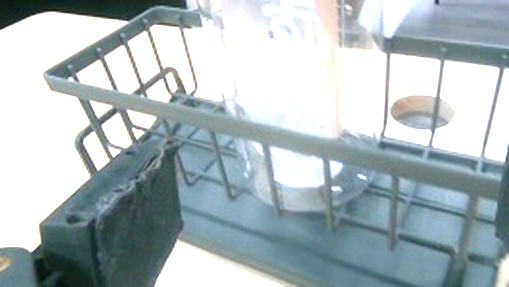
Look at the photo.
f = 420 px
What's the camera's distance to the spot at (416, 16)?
75.6 inches.
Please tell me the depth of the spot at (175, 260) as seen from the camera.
9.9 inches.
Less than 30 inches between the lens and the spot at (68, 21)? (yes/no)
Yes.
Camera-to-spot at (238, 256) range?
9.3 inches.
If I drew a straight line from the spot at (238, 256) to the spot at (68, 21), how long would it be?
18.1 inches.
